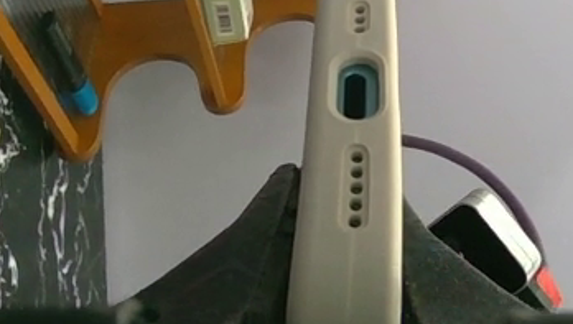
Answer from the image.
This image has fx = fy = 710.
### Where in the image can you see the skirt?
no skirt visible

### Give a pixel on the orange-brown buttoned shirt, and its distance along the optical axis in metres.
no orange-brown buttoned shirt in this image

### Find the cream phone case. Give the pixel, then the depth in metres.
x=349, y=115, 0.088 m

